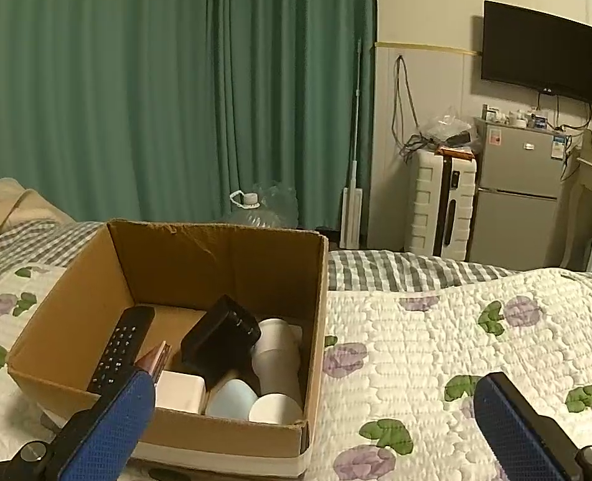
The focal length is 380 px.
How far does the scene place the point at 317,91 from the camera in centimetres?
201.9

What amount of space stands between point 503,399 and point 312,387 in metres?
0.15

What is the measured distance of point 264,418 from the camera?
0.22m

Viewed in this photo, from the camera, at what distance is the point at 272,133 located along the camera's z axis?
7.124ft

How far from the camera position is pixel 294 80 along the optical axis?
6.669 feet

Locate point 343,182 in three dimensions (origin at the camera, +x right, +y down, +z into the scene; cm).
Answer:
(27.1, -33.4, 216.2)

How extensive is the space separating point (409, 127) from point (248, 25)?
108.9 centimetres

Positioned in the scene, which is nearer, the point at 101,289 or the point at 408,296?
the point at 101,289

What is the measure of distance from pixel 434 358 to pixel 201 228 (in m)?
0.25

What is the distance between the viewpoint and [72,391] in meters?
0.20

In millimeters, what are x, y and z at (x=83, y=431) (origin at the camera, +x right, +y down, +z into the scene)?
(-48, 42, 68)

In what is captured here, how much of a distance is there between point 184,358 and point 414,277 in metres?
0.28

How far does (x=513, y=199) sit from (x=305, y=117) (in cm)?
117.3

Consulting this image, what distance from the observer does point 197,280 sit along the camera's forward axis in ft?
1.23

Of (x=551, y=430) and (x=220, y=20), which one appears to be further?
(x=220, y=20)

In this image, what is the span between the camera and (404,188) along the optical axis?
202.3cm

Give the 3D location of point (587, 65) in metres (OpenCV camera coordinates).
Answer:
(1.462, -0.925, 1.389)

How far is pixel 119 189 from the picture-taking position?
145.0cm

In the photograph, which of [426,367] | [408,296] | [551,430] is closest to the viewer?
[551,430]

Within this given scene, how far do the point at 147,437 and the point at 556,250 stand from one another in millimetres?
2157

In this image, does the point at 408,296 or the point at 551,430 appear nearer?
the point at 551,430

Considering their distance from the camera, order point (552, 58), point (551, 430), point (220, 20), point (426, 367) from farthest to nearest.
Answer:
point (220, 20) → point (552, 58) → point (426, 367) → point (551, 430)

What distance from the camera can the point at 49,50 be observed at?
3.265 feet
